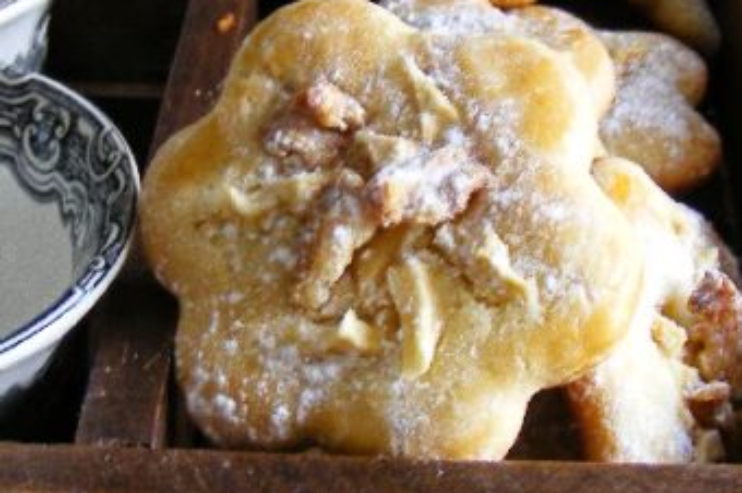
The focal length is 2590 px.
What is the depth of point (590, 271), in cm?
39.4
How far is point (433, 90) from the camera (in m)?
0.415
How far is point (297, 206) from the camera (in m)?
0.409
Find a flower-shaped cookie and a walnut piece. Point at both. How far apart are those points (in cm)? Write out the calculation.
Flower-shaped cookie: pixel (387, 236), depth ≈ 40.3 cm
Walnut piece: pixel (721, 332), depth ≈ 42.6 cm
Difference in the image plane ≈ 5.7 cm
Depth difference = 42.6 − 40.3 = 2.3 cm
Total distance = √(difference in the image plane² + depth difference²) = √(5.7² + 2.3²) = 6.1 cm
